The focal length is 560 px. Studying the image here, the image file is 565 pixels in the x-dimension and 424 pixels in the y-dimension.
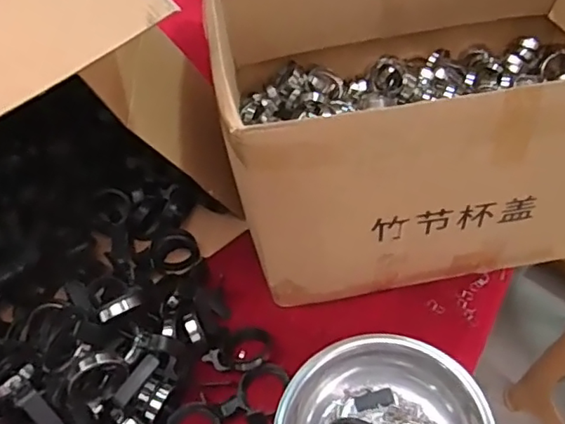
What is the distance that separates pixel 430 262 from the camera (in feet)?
2.52

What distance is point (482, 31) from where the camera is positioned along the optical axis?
40.69 inches

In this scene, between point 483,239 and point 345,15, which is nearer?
point 483,239

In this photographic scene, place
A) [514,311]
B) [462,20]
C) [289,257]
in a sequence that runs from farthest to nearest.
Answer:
1. [514,311]
2. [462,20]
3. [289,257]

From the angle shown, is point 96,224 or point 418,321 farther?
point 96,224

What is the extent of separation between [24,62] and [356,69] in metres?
0.63

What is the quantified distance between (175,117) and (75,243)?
257 mm

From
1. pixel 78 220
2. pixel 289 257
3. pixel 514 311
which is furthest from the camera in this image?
pixel 514 311

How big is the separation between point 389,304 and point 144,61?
19.77 inches

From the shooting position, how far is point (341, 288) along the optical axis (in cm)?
81.6

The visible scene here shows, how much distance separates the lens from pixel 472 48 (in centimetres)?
104.7

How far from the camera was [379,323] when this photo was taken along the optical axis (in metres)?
0.83

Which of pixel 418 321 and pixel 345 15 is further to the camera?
pixel 345 15

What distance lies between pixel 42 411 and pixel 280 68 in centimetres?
68.2

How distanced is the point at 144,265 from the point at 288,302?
23.7cm

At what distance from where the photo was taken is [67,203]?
2.851 ft

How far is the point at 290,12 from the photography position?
93.7 cm

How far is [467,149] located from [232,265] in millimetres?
413

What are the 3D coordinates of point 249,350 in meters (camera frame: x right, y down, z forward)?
(-0.045, 0.201, 0.826)

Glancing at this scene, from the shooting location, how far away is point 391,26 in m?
0.99

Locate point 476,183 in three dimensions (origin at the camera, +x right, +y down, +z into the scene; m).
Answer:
(0.232, -0.034, 0.654)

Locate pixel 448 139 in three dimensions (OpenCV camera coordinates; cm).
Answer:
(18.1, -7.9, 59.7)

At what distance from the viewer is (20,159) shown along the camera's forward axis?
34.78 inches
